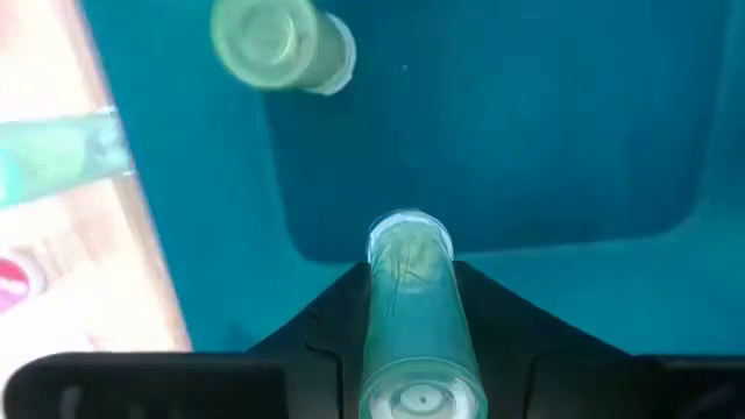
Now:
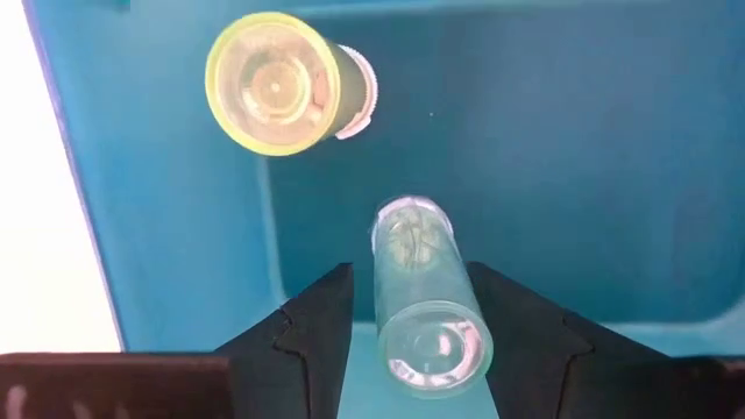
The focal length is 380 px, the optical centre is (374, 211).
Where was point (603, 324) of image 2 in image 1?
[573, 249]
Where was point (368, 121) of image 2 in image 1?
[350, 77]
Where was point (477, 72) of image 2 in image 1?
[441, 30]
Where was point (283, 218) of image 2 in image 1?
[282, 175]
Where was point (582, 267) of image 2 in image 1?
[549, 197]
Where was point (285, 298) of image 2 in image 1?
[290, 249]
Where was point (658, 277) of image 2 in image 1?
[616, 201]
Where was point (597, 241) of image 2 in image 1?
[560, 173]
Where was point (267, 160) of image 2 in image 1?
[264, 123]
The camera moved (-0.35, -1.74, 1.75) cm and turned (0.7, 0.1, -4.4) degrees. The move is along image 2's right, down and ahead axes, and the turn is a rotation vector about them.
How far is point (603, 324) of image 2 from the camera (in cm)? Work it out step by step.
Match in image 1: (573, 249)
Lens distortion: small
Corrected for the turn = (573, 249) rotated by (-0.7, -0.1, 4.4) degrees = (569, 269)
Shift in y = 269 − 324 = -55 px
Pixels from centre = 269 − 211 = 58 px
Depth = (focal length × move down − pixels from centre × move ahead) / shift = (380 × (-1.74) − 58 × 1.75) / (-55) = (-661.2 − 101.5) / (-55) = -762.7 / (-55) = 13.9 cm
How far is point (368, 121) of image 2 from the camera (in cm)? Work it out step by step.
Match in image 1: (350, 77)
Lens distortion: small
Corrected for the turn = (350, 77) rotated by (-0.7, -0.1, 4.4) degrees = (360, 81)
Shift in y = 81 − 121 = -40 px
Pixels from centre = 81 − 211 = -130 px
Depth = (focal length × move down − pixels from centre × move ahead) / shift = (380 × (-1.74) − (-130) × 1.75) / (-40) = (-661.2 − (-227.5)) / (-40) = -433.7 / (-40) = 10.8 cm
